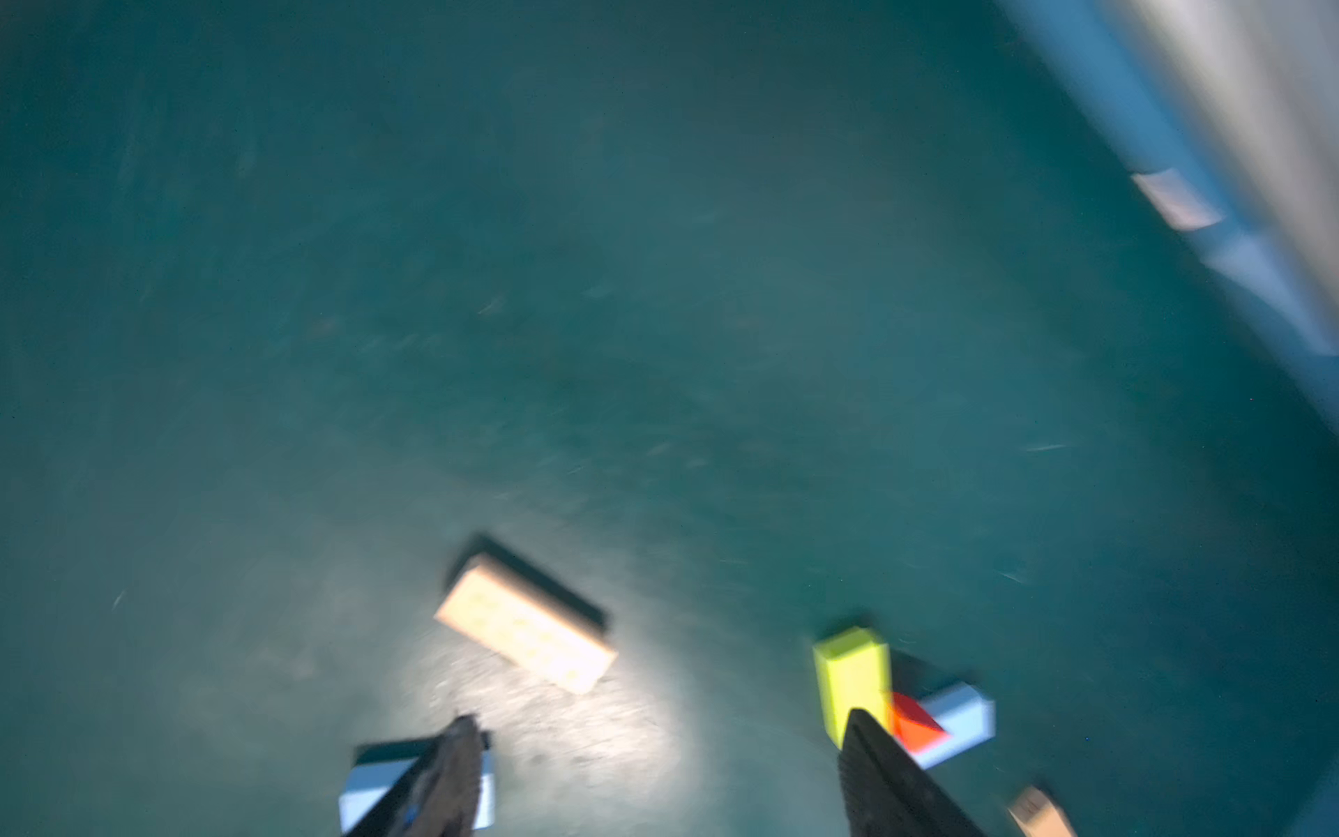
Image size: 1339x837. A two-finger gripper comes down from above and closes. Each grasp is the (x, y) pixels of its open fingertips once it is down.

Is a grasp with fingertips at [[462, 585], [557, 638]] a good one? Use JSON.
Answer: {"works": false, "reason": "too_narrow"}

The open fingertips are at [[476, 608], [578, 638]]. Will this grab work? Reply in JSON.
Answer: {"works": false, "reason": "too_narrow"}

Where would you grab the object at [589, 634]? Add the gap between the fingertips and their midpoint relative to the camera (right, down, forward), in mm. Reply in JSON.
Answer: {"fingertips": [[497, 668], [561, 579]], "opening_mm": 50, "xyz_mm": [-63, 82, 218]}

